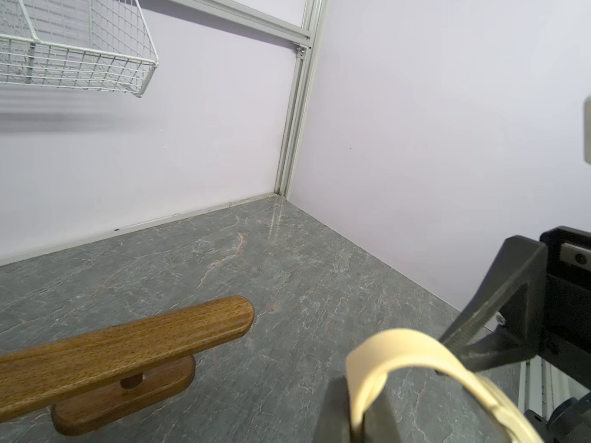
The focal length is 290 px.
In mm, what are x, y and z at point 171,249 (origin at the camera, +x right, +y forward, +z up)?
(-220, 589, -50)

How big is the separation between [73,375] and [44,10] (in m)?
0.41

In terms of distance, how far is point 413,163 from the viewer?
64.9cm

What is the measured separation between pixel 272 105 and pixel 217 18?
22.6 cm

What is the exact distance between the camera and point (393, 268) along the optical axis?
0.71m

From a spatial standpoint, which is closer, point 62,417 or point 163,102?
point 62,417

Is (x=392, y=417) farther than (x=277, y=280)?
No

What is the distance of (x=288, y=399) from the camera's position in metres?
0.38

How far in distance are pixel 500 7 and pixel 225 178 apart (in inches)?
26.43

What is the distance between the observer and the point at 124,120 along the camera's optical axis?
571 millimetres

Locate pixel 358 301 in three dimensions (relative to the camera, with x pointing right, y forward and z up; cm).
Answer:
(12.6, 55.9, -14.8)

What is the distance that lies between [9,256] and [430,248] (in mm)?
742

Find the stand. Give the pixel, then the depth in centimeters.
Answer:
(85, 361), 30.6 centimeters

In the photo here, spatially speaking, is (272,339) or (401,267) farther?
(401,267)

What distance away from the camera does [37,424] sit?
0.33 metres

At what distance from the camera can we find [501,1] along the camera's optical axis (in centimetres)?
48.6

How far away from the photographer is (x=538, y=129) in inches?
18.73

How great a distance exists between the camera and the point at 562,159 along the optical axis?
1.494ft
